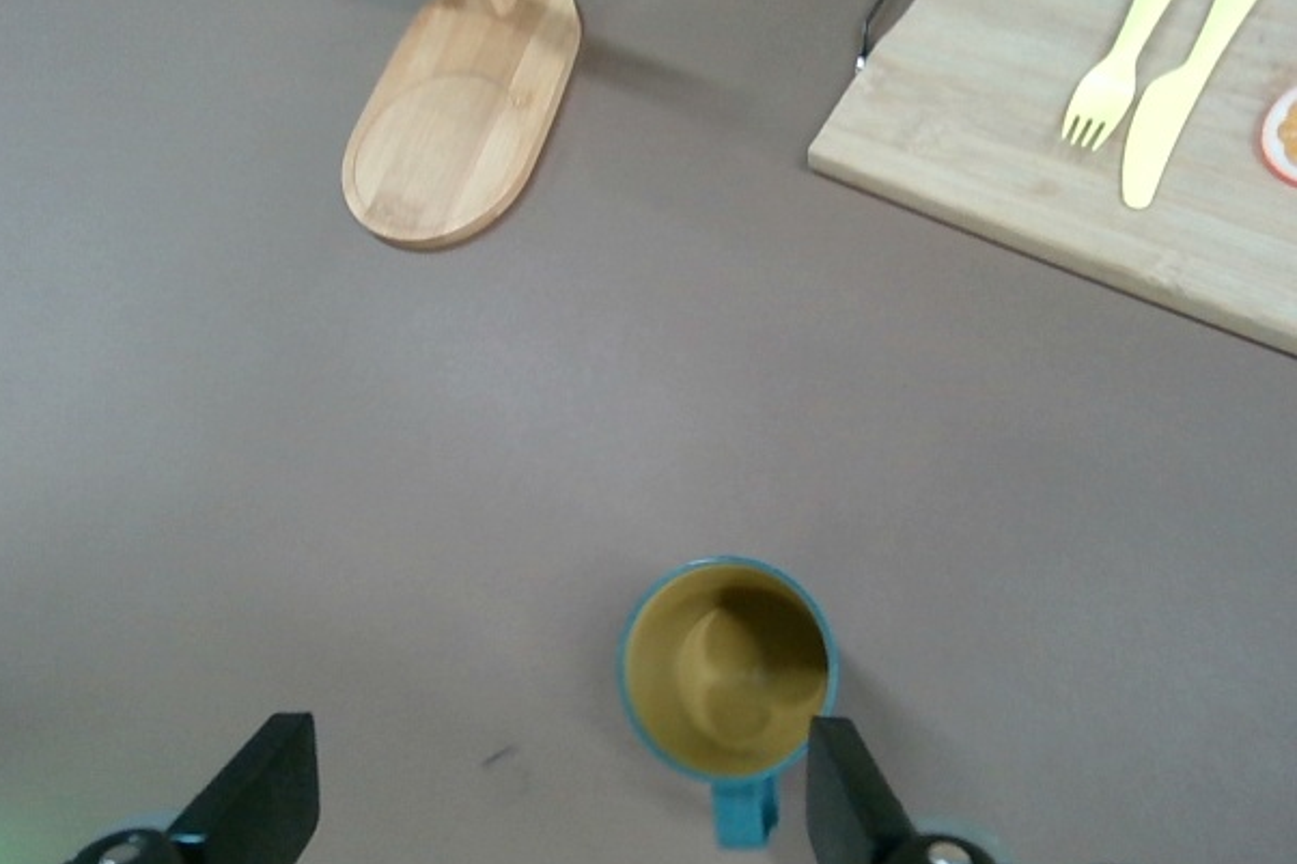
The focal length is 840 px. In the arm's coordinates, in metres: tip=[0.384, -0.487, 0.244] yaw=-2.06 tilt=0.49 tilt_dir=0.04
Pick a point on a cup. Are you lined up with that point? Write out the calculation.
Cup: pixel (724, 653)
Spot straight below the gripper: (730, 744)
Error right in the image ≈ -0.001 m
Error up in the image ≈ 0.041 m
Image right, in the arm's axes = (cos(yaw), sin(yaw)) = (cos(-2.06), sin(-2.06)) = (-0.470, -0.883)
Image up, in the arm's axes = (-sin(yaw), cos(yaw)) = (0.883, -0.470)
Move = error right × image right + error up × image up = -0.001 × (-0.470, -0.883) + 0.041 × (0.883, -0.470) = (0.037, -0.018) m
New position = tip + move = (0.384, -0.487) + (0.037, -0.018) = (0.421, -0.505) m
Length of the move = √(0.037² + (-0.018)²) = 0.041 m
Lined up (within 0.02 m)? 0.041 ≥ 0.02, so no
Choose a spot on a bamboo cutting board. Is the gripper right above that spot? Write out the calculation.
Bamboo cutting board: pixel (944, 128)
Spot straight below the gripper: (730, 744)
Error right in the image ≈ 0.134 m
Error up in the image ≈ 0.306 m
Image right, in the arm's axes = (cos(yaw), sin(yaw)) = (cos(-2.06), sin(-2.06)) = (-0.470, -0.883)
Image up, in the arm's axes = (-sin(yaw), cos(yaw)) = (0.883, -0.470)
Move = error right × image right + error up × image up = 0.134 × (-0.470, -0.883) + 0.306 × (0.883, -0.470) = (0.207, -0.262) m
New position = tip + move = (0.384, -0.487) + (0.207, -0.262) = (0.591, -0.749) m
Length of the move = √(0.207² + (-0.262)²) = 0.334 m
Lined up (within 0.02 m)? 0.334 ≥ 0.02, so no
